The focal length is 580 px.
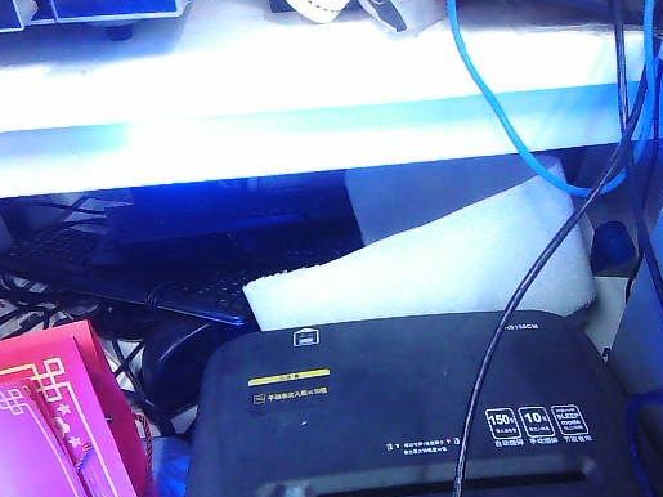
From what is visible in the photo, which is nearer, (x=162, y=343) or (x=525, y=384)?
(x=525, y=384)

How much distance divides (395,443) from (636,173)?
26.4 cm

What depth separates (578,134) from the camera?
1.476 ft

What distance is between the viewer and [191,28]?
0.423m

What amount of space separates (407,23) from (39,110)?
9.95 inches

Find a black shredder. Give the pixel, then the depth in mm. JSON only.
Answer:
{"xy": [404, 424], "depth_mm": 427}

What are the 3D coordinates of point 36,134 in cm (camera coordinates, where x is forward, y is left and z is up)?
(42.1, 20.6, 7.9)

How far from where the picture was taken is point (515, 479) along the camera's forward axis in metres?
0.393

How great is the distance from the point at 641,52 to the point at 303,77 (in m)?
0.228

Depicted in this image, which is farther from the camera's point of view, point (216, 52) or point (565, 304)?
point (565, 304)

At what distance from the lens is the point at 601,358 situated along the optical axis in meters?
0.467

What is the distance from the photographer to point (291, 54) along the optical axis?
393mm

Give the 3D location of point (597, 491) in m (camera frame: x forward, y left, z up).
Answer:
(0.383, -0.178, -0.162)

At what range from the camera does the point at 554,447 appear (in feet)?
1.331

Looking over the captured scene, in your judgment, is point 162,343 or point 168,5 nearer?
point 168,5

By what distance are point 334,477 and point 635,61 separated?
351mm

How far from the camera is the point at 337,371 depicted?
0.471 m

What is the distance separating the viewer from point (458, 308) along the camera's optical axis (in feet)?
1.776
